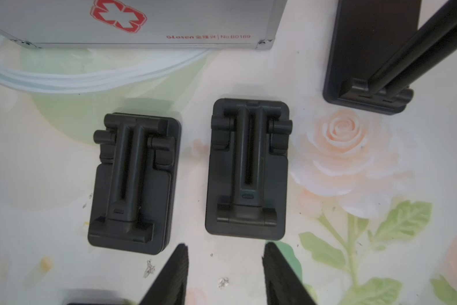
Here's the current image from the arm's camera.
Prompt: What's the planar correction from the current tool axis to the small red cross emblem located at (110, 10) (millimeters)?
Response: left by 83 millimeters, up by 102 millimeters

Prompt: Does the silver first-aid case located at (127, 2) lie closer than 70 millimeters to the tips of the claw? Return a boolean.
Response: false

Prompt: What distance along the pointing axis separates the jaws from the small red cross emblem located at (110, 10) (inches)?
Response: roughly 3.8 inches

